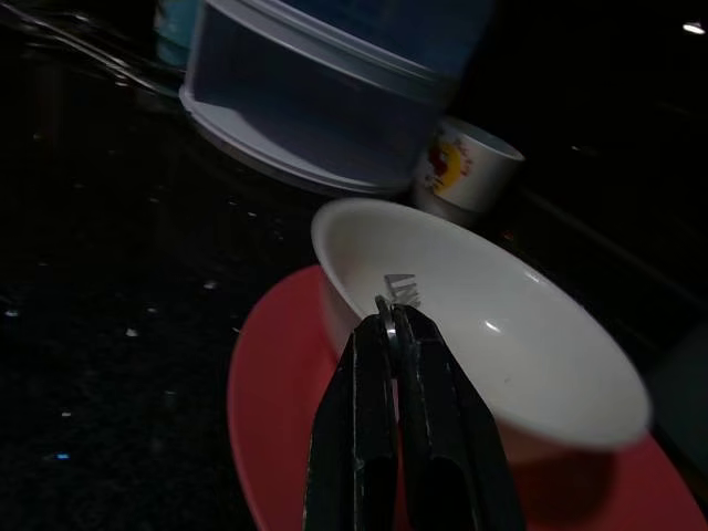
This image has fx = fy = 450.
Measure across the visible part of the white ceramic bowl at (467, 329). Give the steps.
Real size ≈ 13.7 cm
Endpoints: (312, 231), (637, 437)
Size in pixels = √((637 - 312)² + (437 - 231)²) = 385 px
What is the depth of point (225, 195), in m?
0.296
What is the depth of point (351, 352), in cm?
8.7
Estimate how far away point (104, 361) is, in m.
0.151
